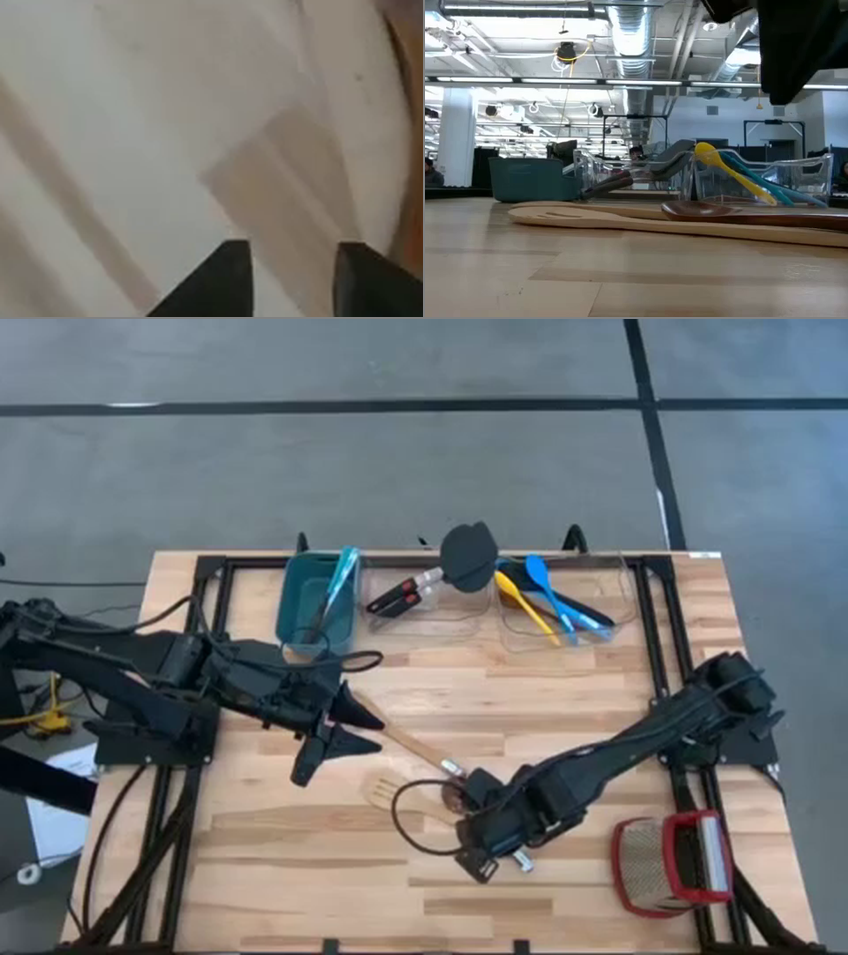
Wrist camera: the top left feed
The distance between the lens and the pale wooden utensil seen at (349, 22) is 0.189 m.
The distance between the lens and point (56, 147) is 0.217 m.
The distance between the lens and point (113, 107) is 0.210 m.
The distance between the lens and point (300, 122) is 0.196 m.
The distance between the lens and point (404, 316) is 0.075 m.
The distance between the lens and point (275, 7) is 0.193 m.
